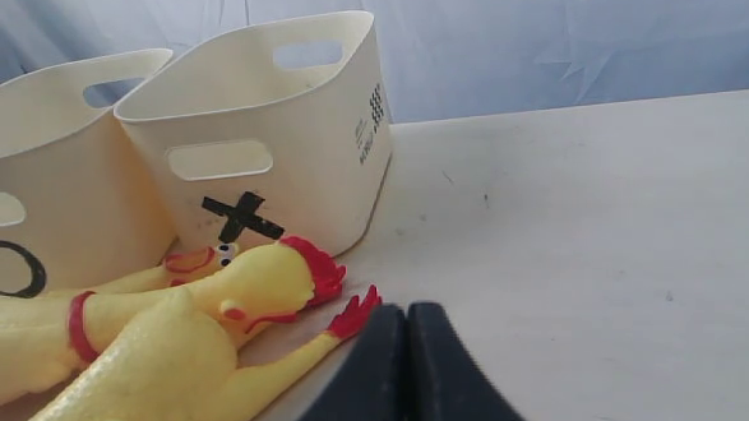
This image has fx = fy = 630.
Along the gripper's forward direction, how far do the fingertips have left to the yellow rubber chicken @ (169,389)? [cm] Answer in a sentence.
The gripper's remaining advance to be level with the yellow rubber chicken @ (169,389) is 18.0 cm.
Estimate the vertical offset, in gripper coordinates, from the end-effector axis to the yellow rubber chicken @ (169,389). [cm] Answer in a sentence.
The gripper's vertical error to the yellow rubber chicken @ (169,389), expressed in its own frame, is 15.2 cm down.
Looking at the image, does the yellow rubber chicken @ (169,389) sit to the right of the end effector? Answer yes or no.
no
